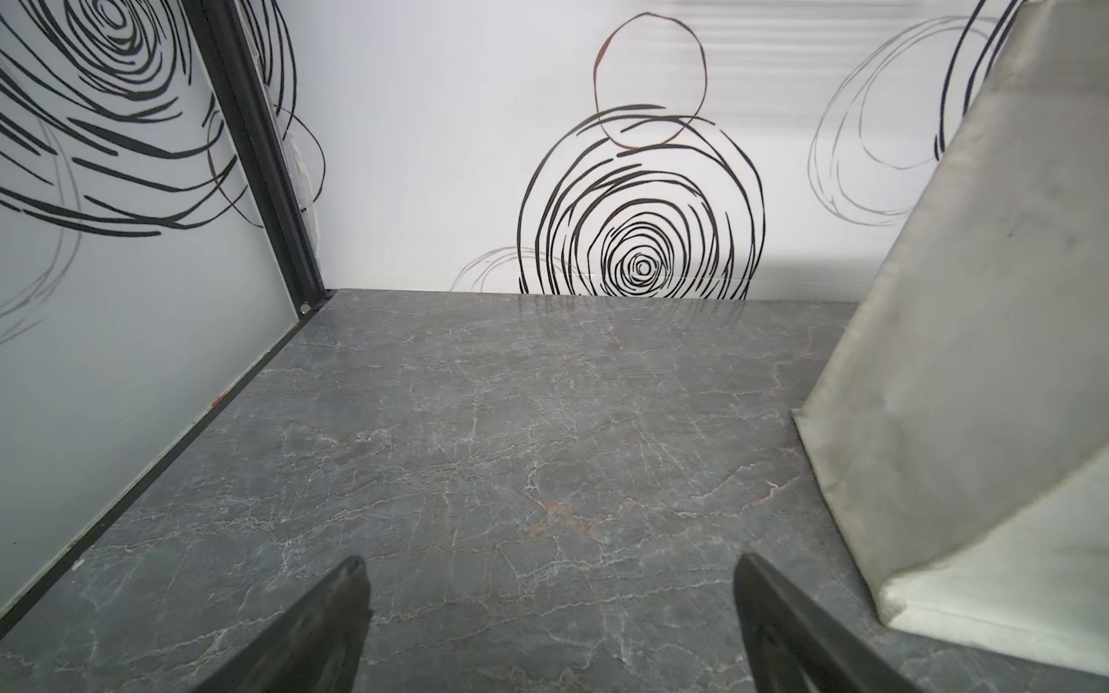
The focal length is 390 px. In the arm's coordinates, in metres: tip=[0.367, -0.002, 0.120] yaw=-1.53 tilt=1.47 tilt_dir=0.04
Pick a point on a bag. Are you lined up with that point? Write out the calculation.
Bag: at (960, 360)
Where the gripper would land if lowered vertically: below the image
Gap right in the image ≈ 0.191 m
Gap up in the image ≈ 0.095 m
Image right, in the arm's axes = (cos(yaw), sin(yaw)) = (cos(-1.53), sin(-1.53)) = (0.041, -0.999)
Image up, in the arm's axes = (-sin(yaw), cos(yaw)) = (0.999, 0.041)
Move = gap right · image right + gap up · image up = 0.191 · (0.041, -0.999) + 0.095 · (0.999, 0.041) = (0.103, -0.187) m
Goal = tip + move = (0.367, -0.002) + (0.103, -0.187) = (0.470, -0.189) m
Distance to move = √(0.103² + (-0.187)²) = 0.213 m
Lined up (within 0.02 m)? 0.213 ≥ 0.02, so no
